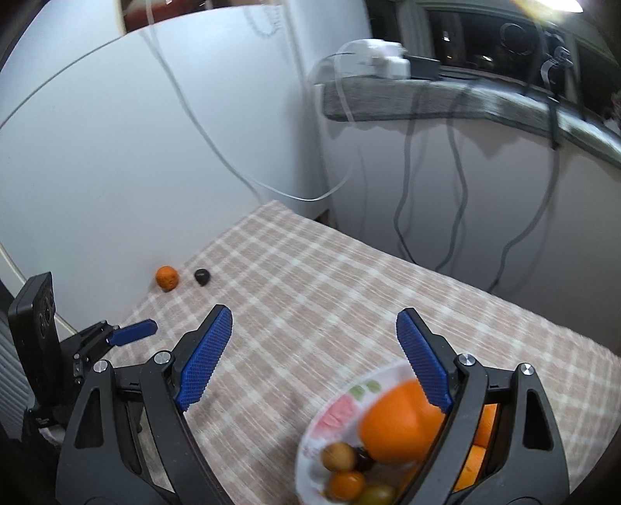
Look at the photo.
I'd like the distance from the camera to the dark fruit at (203, 276).
1: 75.0 cm
2: 34.7 cm
3: 16.1 cm
2
Camera distance of the point at (454, 171)?
1: 35.2 cm
2: 17.5 cm
1
For this image, determine the depth of the point at (410, 230).
1: 105.9 cm
2: 73.5 cm
3: 51.0 cm
3
depth from camera for the point at (204, 271)
1: 35.2 cm
2: 21.4 cm
1
Any idea how far the point at (264, 395) is from the dark fruit at (203, 276)?
1: 43.3 cm
2: 10.4 cm
3: 21.2 cm
4: 88.4 cm
3
